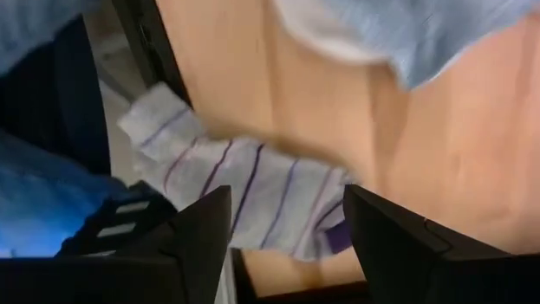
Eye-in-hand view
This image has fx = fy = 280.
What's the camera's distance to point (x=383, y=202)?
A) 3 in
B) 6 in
A) 3 in
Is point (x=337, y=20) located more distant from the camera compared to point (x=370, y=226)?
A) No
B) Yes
B) Yes
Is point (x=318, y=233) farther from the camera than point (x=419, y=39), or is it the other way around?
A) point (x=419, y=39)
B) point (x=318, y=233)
B) point (x=318, y=233)
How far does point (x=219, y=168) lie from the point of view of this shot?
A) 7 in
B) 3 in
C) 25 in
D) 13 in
A) 7 in
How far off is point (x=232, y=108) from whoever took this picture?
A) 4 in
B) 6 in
B) 6 in
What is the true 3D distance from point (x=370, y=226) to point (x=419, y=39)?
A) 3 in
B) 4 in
B) 4 in
